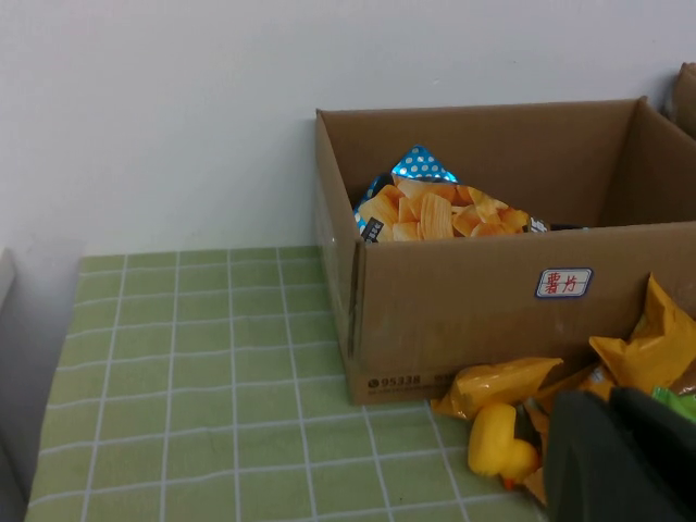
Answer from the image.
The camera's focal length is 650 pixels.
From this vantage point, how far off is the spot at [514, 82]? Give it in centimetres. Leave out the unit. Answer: 60.6
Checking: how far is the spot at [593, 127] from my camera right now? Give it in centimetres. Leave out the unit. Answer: 62.3
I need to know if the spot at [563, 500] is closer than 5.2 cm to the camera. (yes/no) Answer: No
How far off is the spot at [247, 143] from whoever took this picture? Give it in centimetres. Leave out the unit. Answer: 60.1
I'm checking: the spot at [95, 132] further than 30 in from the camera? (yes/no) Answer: No
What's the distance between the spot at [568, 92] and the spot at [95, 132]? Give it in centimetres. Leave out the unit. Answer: 43.0
